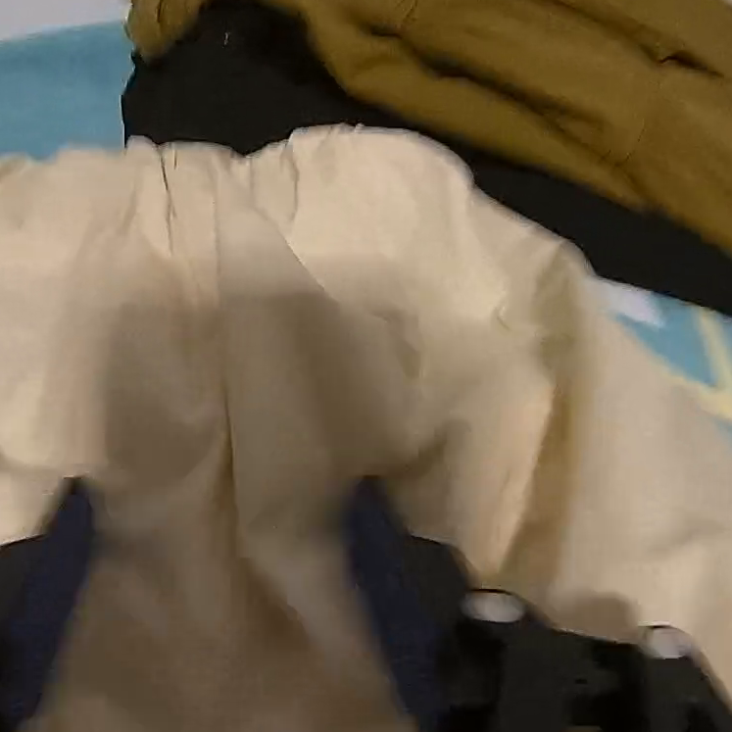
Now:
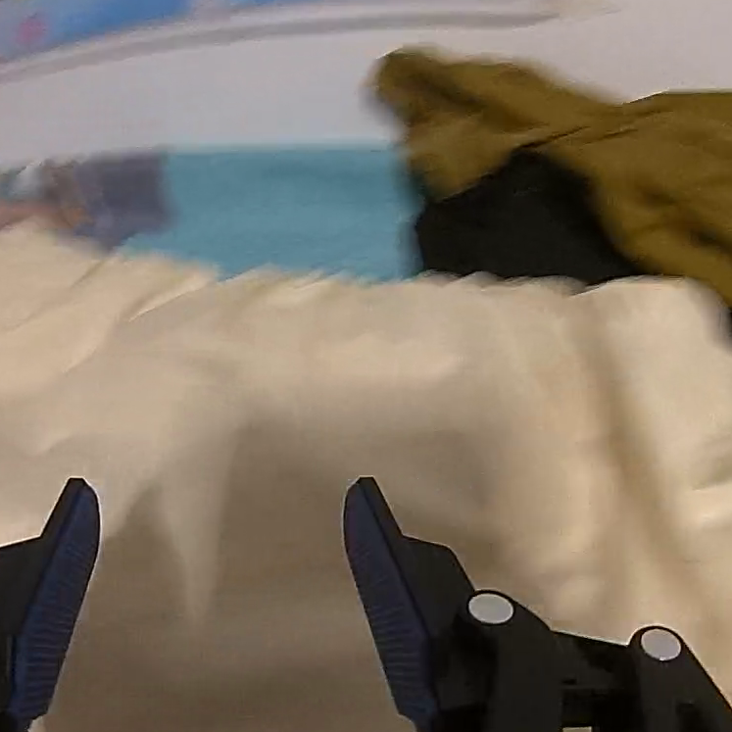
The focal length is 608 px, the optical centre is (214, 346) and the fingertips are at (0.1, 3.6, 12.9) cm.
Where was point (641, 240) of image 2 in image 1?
[366, 77]
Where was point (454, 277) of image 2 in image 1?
[159, 141]
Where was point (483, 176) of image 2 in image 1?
[188, 30]
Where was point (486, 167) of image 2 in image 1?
[191, 19]
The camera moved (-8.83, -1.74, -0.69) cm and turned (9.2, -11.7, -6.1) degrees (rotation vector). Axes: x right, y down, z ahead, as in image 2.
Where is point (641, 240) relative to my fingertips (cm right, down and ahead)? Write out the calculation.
In image 1: (366, 77)
Lens distortion: too large to triangulate
Depth by eye ≈ 24.4 cm
Right of the camera ≈ 21.2 cm
Down from the camera ≈ -5.3 cm
Offset = (right, down, depth) - fingertips = (21.2, -5.3, 24.4) - (0.1, 3.6, 12.9) = (21.1, -8.9, 11.5) cm
Between the fingers? no
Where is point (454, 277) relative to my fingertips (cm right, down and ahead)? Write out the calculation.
In image 1: (159, 141)
Lens distortion: too large to triangulate
Depth by eye ≈ 29.6 cm
Right of the camera ≈ 12.4 cm
Down from the camera ≈ -3.5 cm
Offset = (right, down, depth) - fingertips = (12.4, -3.5, 29.6) - (0.1, 3.6, 12.9) = (12.3, -7.1, 16.7) cm
Between the fingers? no
